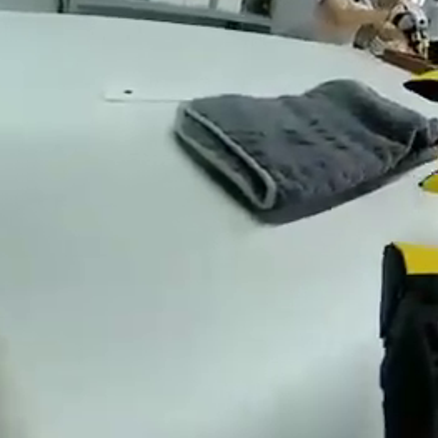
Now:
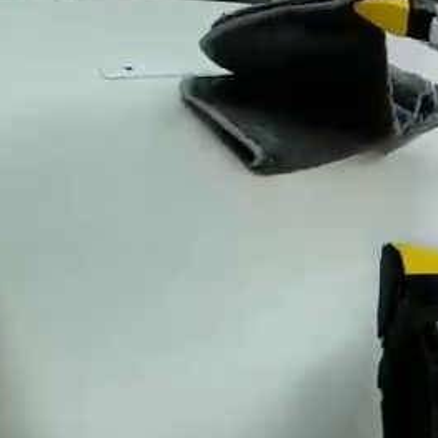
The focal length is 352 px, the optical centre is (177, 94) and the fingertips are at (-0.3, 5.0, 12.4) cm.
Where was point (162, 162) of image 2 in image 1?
[160, 186]
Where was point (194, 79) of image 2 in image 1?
[194, 106]
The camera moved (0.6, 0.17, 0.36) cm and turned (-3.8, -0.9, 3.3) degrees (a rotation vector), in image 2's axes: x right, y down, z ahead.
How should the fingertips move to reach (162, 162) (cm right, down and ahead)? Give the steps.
Match in image 1: (160, 186)
Lens distortion: small
Corrected for the turn = (160, 186) rotated by (3.8, 0.9, -3.3) degrees = (170, 162)
Parallax in x = 170 - 162 = 8 px, too small to triangulate
Depth ~ 23.5 cm
Right of the camera = (x - centre x) * depth / focal length = (162 - 177) * 23.5 / 352 = -1.0 cm
Down from the camera = (y - centre y) * depth / focal length = (162 - 94) * 23.5 / 352 = 4.5 cm
Offset = (right, down, depth) - fingertips = (-1.0, 4.5, 23.5) - (-0.3, 5.0, 12.4) = (-0.7, -0.5, 11.1) cm
If I closed now, would that point be between the fingertips? no
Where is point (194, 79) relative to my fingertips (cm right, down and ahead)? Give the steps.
Match in image 1: (194, 106)
Lens distortion: small
Corrected for the turn = (194, 106) rotated by (3.8, 0.9, -3.3) degrees = (200, 81)
Parallax in x = 200 - 194 = 6 px, too small to triangulate
Depth ~ 35.2 cm
Right of the camera = (x - centre x) * depth / focal length = (194 - 177) * 35.2 / 352 = 1.7 cm
Down from the camera = (y - centre y) * depth / focal length = (79 - 94) * 35.2 / 352 = -1.5 cm
Offset = (right, down, depth) - fingertips = (1.7, -1.5, 35.2) - (-0.3, 5.0, 12.4) = (2.0, -6.5, 22.8) cm
If I closed now, would that point be between the fingertips? no
